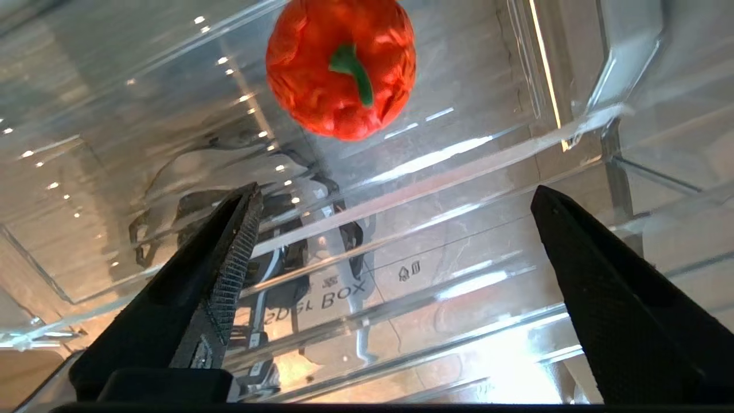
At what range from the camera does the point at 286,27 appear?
153 mm

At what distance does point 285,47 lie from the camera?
155 millimetres

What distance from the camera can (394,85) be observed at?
0.163 meters

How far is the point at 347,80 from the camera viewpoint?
0.158m

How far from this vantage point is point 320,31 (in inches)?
5.98

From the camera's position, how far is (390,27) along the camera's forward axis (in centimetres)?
15.2

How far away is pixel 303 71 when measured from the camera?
0.519ft
